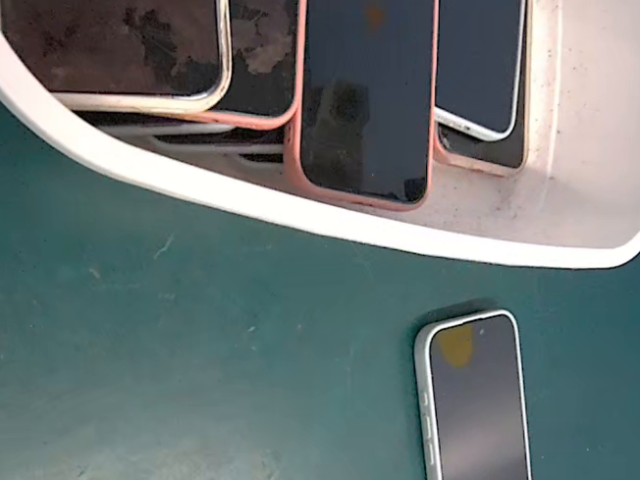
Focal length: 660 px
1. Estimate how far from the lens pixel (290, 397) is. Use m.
About 0.300 m.
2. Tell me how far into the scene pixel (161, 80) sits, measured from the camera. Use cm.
About 22.5 cm.
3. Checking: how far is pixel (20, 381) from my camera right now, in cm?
About 23.7 cm.
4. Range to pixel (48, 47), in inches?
About 8.3 in.
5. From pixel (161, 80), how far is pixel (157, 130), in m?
About 0.025 m.
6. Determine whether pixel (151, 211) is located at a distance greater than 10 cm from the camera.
Yes.
